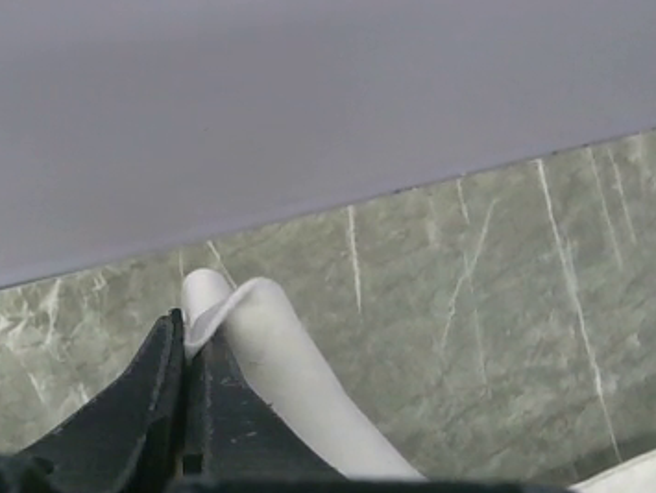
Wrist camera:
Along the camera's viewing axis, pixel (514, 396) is 43 cm out.
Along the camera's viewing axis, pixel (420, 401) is 41 cm out.
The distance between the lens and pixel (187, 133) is 34 cm.
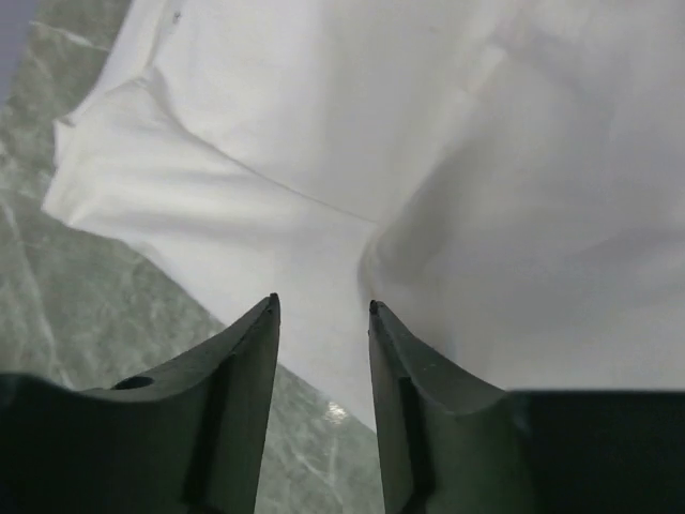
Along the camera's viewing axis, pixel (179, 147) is 26 cm out.
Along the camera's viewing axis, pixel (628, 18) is 18 cm out.
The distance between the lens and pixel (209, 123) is 25 cm.
